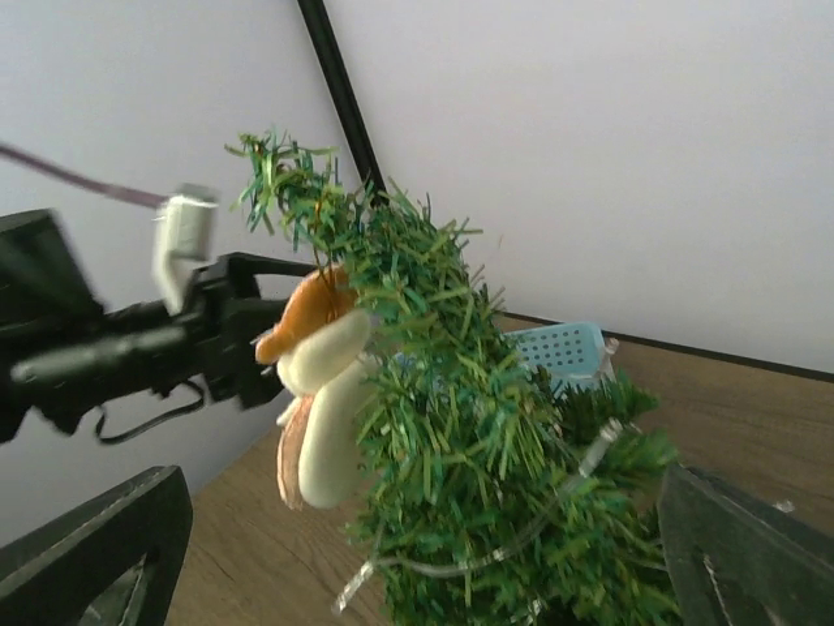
**Question:** To get my fingers lined up with the tree, which way and how far do I move sideways? (in mm) Just the number. Positive means right.
**Answer:** 19

**Question:** Project the fingertip-to-tree vector onto the approach axis: how long is it? (in mm) Just the number.
**Answer:** 75

